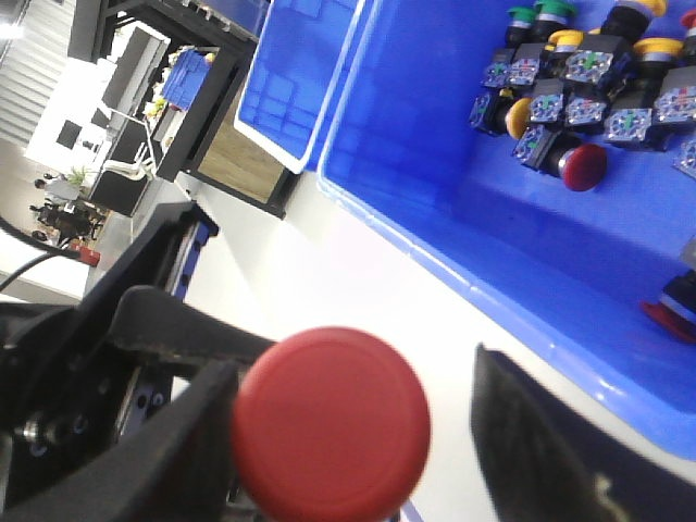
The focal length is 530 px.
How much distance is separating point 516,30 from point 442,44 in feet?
0.229

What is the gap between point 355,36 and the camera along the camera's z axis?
54.3cm

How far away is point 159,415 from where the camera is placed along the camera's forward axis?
0.294 feet

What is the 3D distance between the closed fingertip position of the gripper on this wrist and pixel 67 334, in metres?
0.102

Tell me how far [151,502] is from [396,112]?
0.499 meters

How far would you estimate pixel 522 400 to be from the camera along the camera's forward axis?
9.0 centimetres

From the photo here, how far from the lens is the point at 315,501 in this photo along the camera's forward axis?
9.3 cm

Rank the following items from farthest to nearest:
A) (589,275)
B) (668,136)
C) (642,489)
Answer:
(589,275), (668,136), (642,489)

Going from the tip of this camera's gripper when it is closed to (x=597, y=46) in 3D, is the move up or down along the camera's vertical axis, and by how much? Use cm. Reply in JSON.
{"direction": "up", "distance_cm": 18.0}

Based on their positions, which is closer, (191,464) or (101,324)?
(191,464)

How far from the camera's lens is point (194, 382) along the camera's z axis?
0.100m

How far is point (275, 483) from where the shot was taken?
0.095m

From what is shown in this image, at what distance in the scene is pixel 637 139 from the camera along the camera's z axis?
38.5 centimetres

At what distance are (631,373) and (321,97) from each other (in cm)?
83.8

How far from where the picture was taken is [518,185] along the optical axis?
509 millimetres

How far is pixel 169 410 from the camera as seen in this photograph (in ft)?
0.298

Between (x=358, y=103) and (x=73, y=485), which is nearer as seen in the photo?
(x=73, y=485)

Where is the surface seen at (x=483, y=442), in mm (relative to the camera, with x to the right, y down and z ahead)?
(28, 40, 110)

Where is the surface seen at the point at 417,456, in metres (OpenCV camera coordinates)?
(0.013, 0.037, 0.095)

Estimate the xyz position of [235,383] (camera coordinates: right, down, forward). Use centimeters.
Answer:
(-2.3, 2.8, 11.3)

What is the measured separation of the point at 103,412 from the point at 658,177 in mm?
387

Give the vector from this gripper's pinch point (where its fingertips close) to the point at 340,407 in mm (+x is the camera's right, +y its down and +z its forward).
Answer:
(-4, -3, -17)

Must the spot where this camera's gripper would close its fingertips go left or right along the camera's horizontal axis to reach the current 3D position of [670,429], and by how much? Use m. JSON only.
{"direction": "right", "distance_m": 0.110}

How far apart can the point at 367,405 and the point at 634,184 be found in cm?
38.1

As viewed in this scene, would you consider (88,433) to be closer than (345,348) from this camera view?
No

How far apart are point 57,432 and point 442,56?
1.587ft

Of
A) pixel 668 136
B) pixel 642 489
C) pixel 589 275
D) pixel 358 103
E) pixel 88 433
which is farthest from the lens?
pixel 358 103
